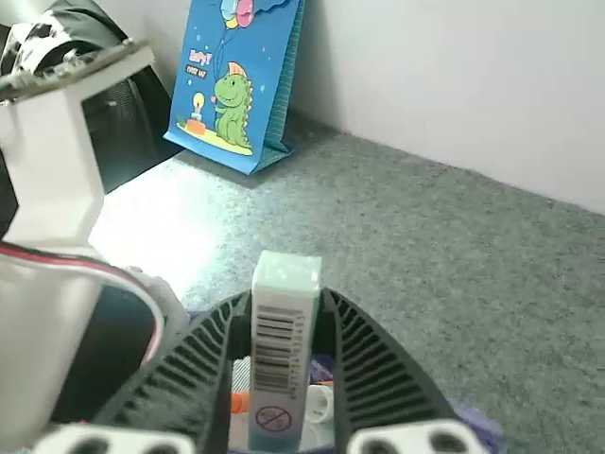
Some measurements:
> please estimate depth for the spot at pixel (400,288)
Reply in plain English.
That's 369 mm.
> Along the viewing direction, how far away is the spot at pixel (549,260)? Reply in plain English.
I'd estimate 357 mm.
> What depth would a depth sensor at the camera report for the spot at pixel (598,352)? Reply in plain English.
Its depth is about 298 mm.
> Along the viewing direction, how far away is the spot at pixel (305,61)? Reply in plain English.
About 536 mm.
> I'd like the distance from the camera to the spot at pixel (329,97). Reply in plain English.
Its depth is about 551 mm.
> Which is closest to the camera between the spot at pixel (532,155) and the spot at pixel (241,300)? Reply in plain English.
The spot at pixel (241,300), I think.
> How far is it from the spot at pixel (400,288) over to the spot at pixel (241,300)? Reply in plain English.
It comes to 269 mm.
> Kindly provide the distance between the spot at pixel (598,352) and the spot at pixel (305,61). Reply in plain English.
Roughly 425 mm in a straight line.
